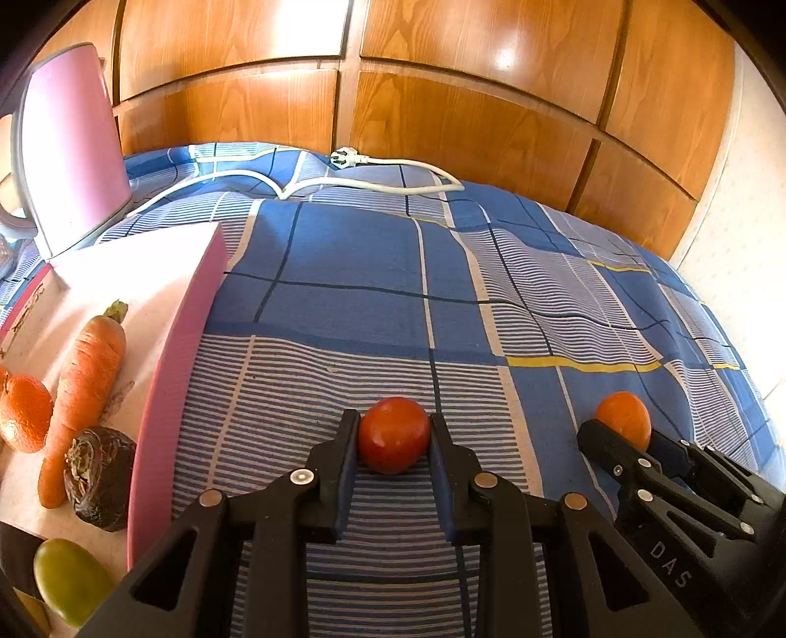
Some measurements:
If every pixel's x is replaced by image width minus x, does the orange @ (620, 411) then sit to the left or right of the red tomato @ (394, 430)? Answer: Left.
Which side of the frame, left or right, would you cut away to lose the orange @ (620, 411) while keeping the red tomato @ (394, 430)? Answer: Right.
